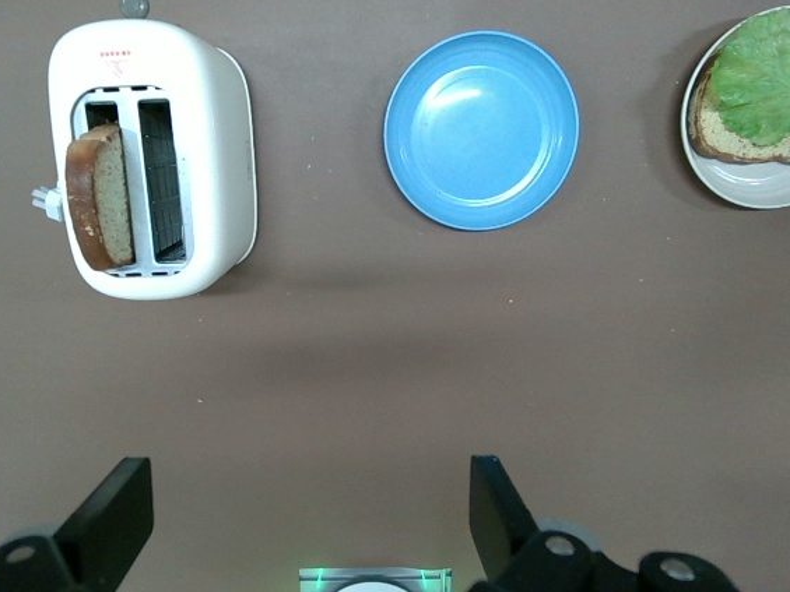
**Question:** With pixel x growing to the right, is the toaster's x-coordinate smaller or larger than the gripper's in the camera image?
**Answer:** Smaller.

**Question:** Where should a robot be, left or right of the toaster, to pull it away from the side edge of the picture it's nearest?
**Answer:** Right.

